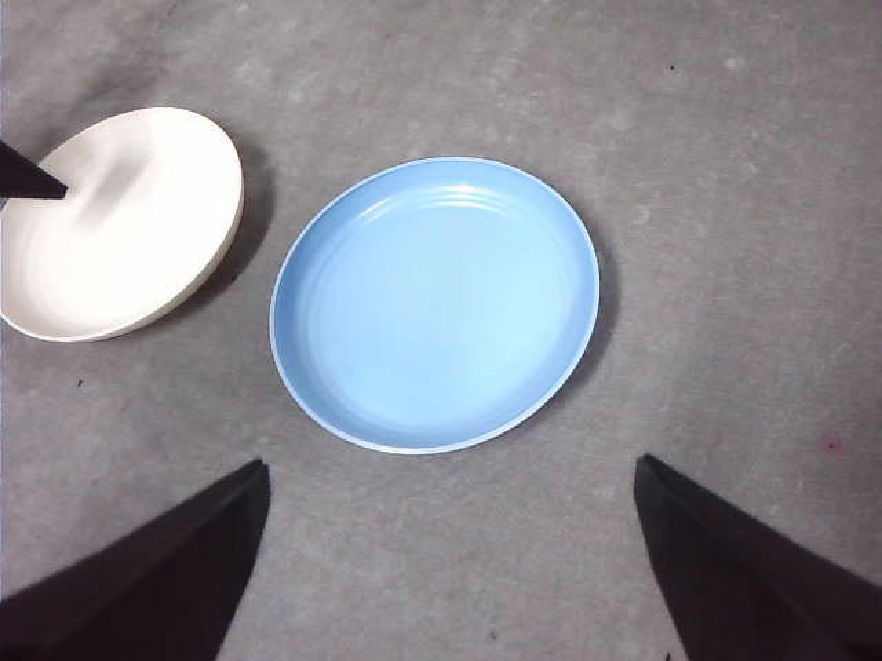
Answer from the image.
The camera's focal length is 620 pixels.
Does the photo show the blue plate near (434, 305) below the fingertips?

no

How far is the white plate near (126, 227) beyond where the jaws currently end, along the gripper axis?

34.5 centimetres

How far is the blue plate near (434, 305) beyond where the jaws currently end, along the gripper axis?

26.3 centimetres

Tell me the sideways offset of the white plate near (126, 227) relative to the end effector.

left 23.6 centimetres

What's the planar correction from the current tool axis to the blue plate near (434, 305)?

left 1.1 centimetres, then down 5.5 centimetres

